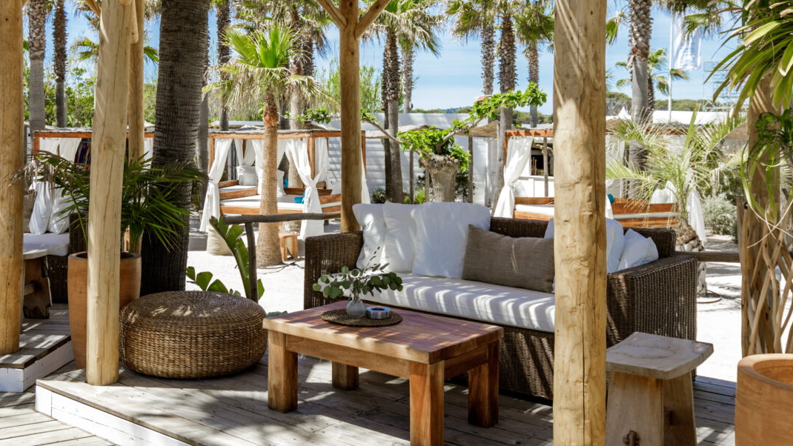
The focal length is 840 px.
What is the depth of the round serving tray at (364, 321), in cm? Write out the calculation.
Edges: (322, 318), (401, 316)
Real size ≈ 38.8 cm
Size in pixels = √((401 - 322)² + (318 - 316)²) = 79 px
Depth = focal length · real size / size in pixels = 840 · 38.8 / 79 = 412.6 cm
